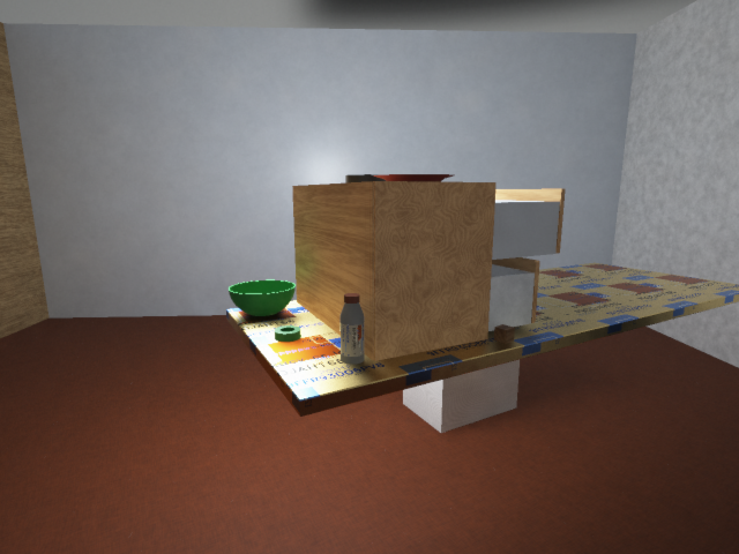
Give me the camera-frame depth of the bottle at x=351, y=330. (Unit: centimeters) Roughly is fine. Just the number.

79

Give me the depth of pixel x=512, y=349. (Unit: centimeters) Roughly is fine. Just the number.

88

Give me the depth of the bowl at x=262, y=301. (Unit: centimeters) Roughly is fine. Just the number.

107

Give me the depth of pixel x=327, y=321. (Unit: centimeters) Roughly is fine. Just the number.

103

